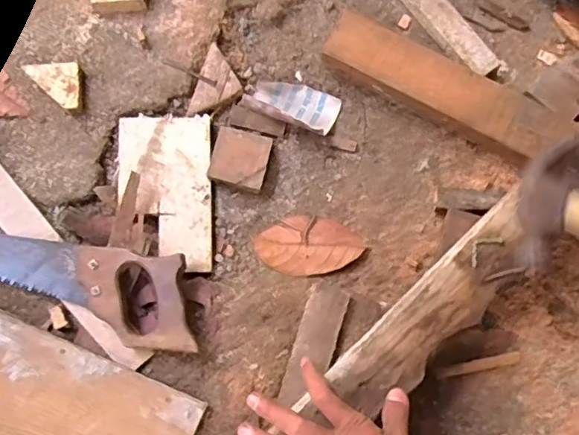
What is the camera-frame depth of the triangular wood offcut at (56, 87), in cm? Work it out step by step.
Edge pixels: (21, 68), (80, 68)
True span parallel to the image plane ≈ 6.6 cm
Span in the image = 80 - 21 = 59 px
Focal length ≈ 590 px
Depth = focal length * true span / span in the image = 590 * 6.6 / 59 = 66.0 cm
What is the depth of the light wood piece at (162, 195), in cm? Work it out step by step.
Edge pixels: (188, 117), (188, 272)
True span parallel to the image plane ≈ 17.0 cm
Span in the image = 272 - 117 = 155 px
Depth = focal length * true span / span in the image = 590 * 17.0 / 155 = 64.7 cm
